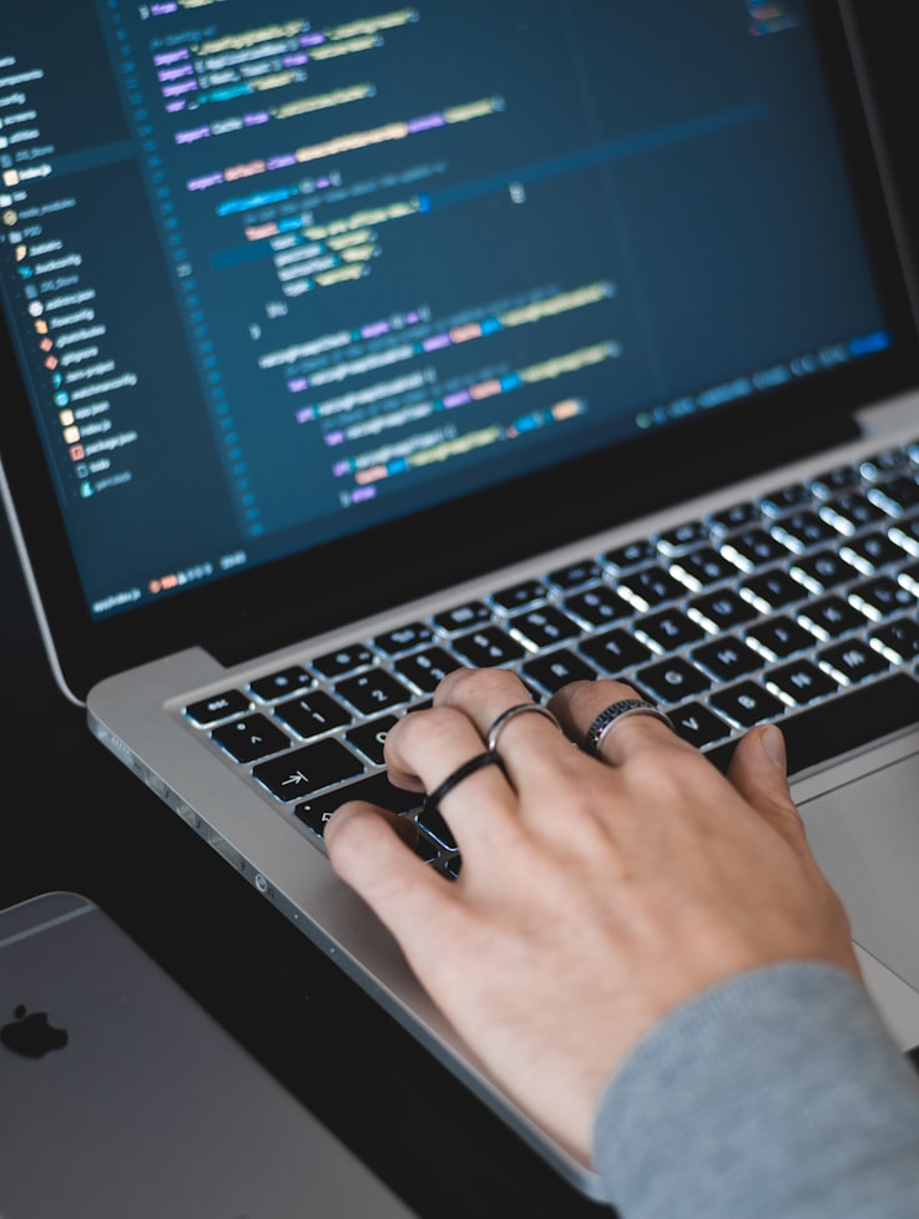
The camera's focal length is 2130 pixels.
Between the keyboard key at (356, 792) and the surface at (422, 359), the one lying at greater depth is the surface at (422, 359).
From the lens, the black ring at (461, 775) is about 43.2 centimeters away.
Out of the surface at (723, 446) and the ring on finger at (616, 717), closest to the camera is the ring on finger at (616, 717).
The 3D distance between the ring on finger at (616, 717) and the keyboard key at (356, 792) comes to 6.6 centimeters.
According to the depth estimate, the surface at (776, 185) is 61.5 centimeters from the camera.
